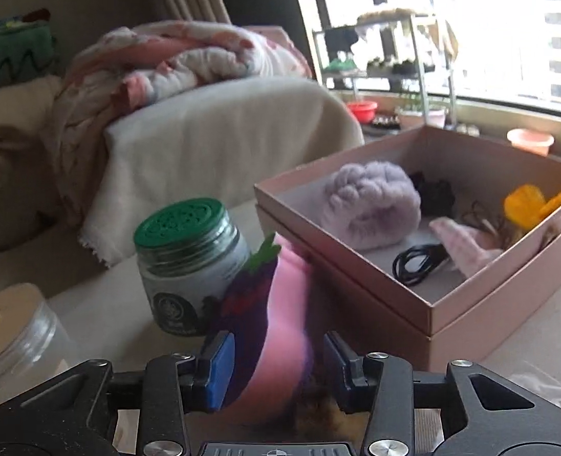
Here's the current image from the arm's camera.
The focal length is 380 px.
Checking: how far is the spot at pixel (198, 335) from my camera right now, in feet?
around 0.8 feet
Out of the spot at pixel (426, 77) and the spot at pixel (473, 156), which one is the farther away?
the spot at pixel (426, 77)
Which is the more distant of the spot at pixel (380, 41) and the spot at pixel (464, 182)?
the spot at pixel (380, 41)
